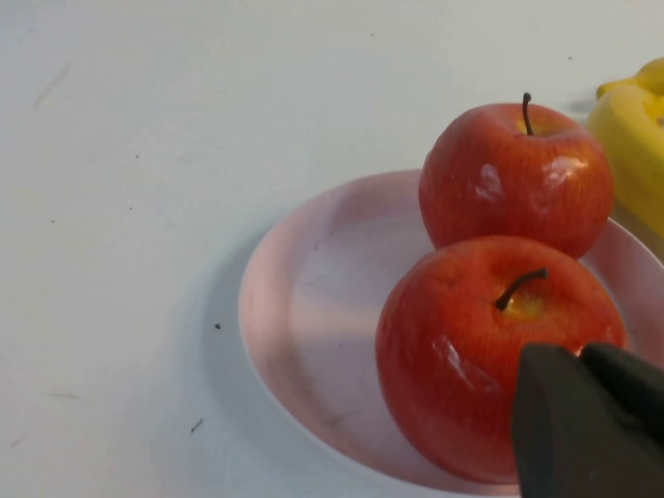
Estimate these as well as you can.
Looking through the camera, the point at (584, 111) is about 0.419 m away.
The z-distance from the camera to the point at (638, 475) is 0.069 m.
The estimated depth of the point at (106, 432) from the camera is 0.241 m.
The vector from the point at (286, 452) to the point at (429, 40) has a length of 0.367 m.
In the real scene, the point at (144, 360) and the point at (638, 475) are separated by 0.226 m, point to point.
